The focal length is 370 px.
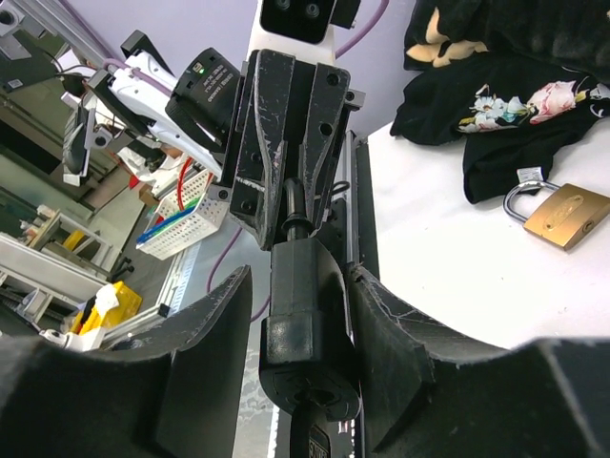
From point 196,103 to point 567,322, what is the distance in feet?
1.225

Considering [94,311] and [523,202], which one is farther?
[94,311]

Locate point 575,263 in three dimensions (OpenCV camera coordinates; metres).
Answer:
(0.266, 0.033, 0.362)

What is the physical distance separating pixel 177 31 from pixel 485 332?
2.272 feet

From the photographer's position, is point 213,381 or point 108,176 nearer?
point 213,381

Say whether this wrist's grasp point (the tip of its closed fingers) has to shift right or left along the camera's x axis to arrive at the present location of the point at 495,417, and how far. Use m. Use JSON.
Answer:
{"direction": "right", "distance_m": 0.023}

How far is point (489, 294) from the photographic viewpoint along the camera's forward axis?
401 mm

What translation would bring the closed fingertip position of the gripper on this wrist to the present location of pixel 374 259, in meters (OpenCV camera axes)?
(0.103, 0.025, 0.397)

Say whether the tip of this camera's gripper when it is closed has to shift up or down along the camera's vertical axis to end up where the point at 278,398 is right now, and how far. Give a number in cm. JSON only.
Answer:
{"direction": "down", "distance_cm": 3.4}

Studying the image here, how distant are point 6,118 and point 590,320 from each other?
19.181 feet

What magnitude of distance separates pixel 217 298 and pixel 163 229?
916 mm

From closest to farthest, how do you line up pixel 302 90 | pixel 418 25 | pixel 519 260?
1. pixel 302 90
2. pixel 519 260
3. pixel 418 25

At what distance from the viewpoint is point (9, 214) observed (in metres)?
4.186

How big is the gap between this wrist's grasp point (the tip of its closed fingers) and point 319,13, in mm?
164

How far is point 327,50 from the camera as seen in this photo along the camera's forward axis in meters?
0.237

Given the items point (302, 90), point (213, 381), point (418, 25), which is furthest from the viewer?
point (418, 25)

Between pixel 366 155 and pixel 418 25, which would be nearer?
pixel 418 25

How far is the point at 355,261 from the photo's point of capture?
0.565 metres

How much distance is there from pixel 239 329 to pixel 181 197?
1.045 metres

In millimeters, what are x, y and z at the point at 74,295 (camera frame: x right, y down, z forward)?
(-2143, 606, 3435)

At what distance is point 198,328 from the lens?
84 mm

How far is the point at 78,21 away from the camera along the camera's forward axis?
2.220ft

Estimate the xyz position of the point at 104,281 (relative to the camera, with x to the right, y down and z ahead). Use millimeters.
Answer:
(-1937, 500, 3571)

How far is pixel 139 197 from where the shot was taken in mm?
4423

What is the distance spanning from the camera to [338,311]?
126 millimetres

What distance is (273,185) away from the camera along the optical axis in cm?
17.4

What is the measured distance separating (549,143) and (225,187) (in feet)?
1.306
